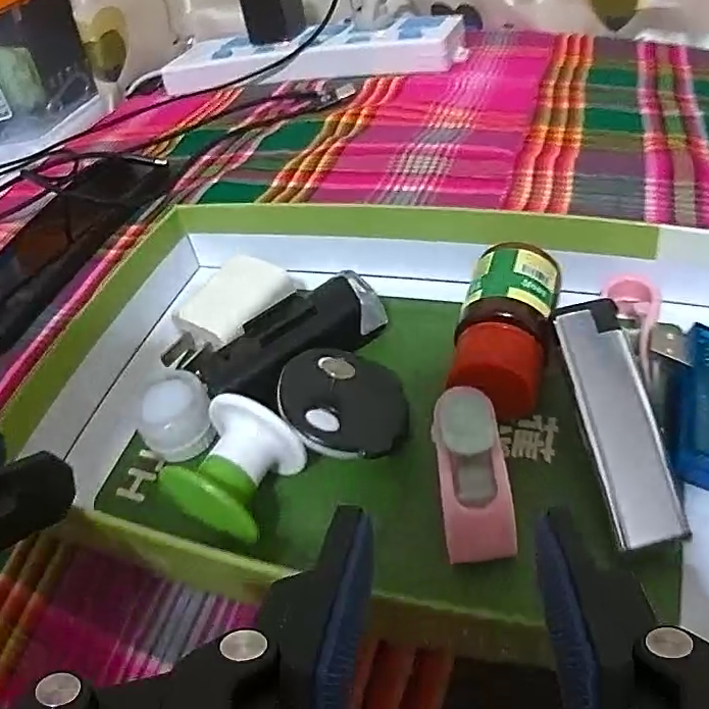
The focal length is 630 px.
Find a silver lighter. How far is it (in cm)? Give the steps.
Position in the image: (615, 426)
Edge pixels: (585, 438), (655, 417)
Size in the image = sqrt((655 - 585)^2 + (438 - 417)^2) = 73 px
Physical size ≈ 2.1 cm
Distance from the camera = focal length * physical size / size in the image = 630 * 2.1 / 73 = 18.1 cm
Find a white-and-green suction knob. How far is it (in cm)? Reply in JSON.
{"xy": [235, 463], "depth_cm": 16.5}
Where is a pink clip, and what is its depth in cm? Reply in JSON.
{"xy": [474, 485], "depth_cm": 15.9}
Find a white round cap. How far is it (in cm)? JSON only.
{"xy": [176, 413], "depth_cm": 18.9}
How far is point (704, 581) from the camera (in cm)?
15.3
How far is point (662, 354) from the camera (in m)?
0.185
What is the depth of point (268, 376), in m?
0.200
